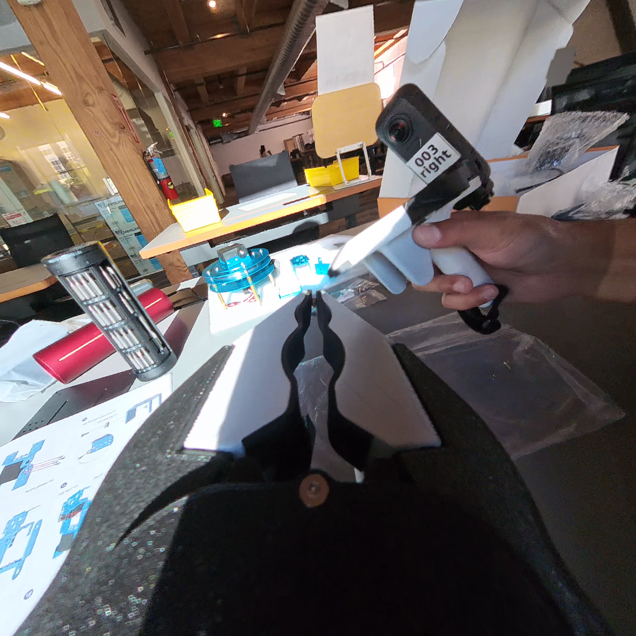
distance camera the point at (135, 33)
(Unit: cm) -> 391.3
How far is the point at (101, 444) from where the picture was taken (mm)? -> 288
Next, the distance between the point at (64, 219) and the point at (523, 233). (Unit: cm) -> 480.3
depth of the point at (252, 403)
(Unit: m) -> 0.073
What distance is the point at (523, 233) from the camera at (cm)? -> 20.1
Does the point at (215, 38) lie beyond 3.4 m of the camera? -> yes
